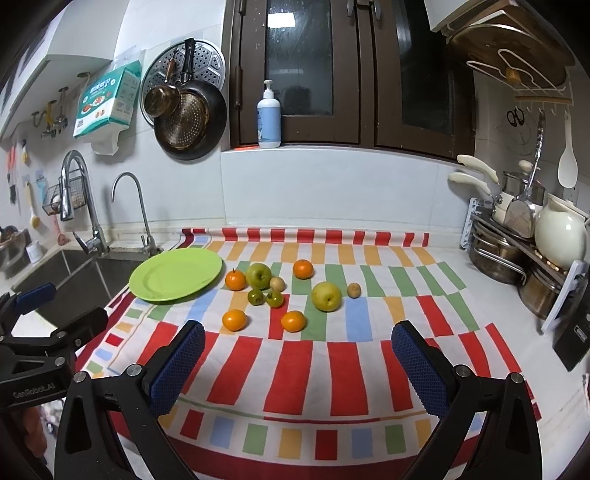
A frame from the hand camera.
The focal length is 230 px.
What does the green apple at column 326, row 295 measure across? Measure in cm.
About 4.8cm
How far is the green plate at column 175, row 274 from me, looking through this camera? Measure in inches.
About 17.8in
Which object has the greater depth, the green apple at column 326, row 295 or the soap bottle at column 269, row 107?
The soap bottle
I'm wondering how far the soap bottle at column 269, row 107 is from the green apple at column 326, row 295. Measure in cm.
About 45.9cm
